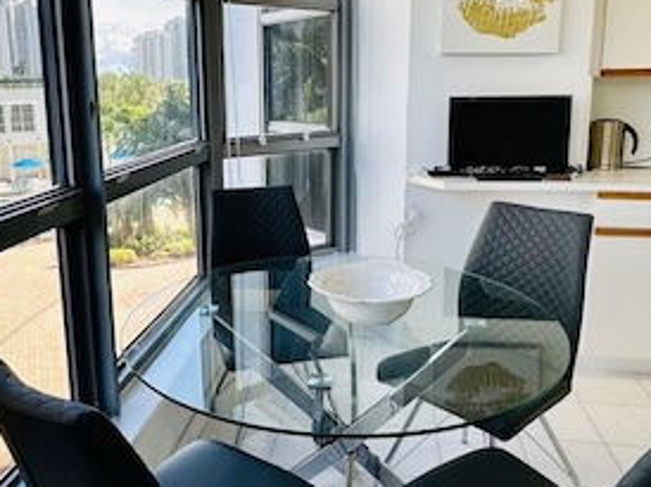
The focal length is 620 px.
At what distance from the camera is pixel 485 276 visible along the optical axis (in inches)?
93.3

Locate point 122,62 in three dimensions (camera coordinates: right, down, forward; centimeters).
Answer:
(-67, -60, 194)

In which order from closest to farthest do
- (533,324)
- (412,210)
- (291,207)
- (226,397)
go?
(226,397) → (533,324) → (291,207) → (412,210)

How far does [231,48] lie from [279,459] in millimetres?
1809

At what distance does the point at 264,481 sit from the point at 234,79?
1.98 m

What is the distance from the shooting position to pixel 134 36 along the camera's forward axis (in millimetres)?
2029

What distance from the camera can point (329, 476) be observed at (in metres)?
2.28

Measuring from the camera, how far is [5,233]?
1327 millimetres

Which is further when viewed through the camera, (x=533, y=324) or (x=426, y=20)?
(x=426, y=20)

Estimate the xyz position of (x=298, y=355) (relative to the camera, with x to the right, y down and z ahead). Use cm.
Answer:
(-9, 30, 174)

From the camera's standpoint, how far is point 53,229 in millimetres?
1555

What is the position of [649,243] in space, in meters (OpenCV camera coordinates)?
(1.40, -0.02, 2.87)

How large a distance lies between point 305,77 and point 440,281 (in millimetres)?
1546

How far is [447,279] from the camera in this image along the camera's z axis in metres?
2.28

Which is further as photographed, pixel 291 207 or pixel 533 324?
pixel 291 207

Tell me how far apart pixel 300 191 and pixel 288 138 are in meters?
0.37

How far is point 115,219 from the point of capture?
1.93 meters

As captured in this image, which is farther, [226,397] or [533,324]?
[533,324]

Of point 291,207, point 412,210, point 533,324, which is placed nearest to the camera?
point 533,324

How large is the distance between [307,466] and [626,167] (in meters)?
2.26

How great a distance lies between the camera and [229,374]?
1.61 m

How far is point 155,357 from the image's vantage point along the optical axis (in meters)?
1.71

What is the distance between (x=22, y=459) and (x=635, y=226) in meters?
2.67
